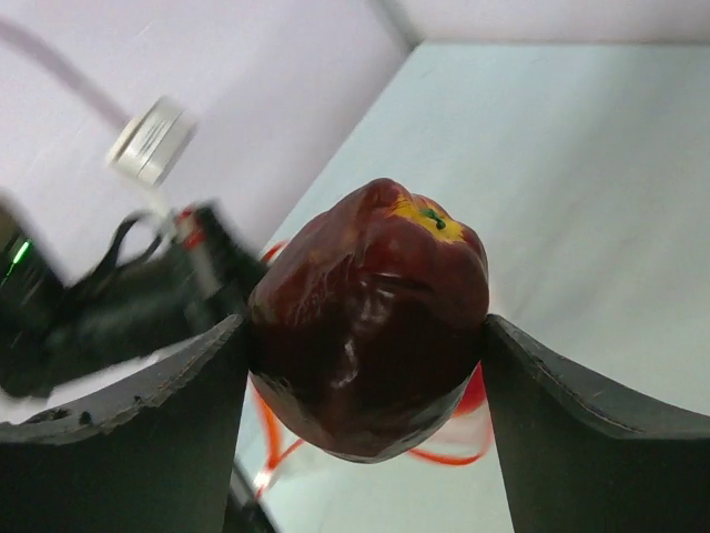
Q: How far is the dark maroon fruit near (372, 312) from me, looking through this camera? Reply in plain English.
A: Seen from the camera, the dark maroon fruit near (372, 312) lies at a depth of 4 inches.
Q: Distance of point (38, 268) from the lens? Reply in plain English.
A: Point (38, 268) is at a depth of 9 inches.
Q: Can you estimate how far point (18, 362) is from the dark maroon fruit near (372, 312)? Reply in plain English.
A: The estimated distance from point (18, 362) to the dark maroon fruit near (372, 312) is 9 inches.
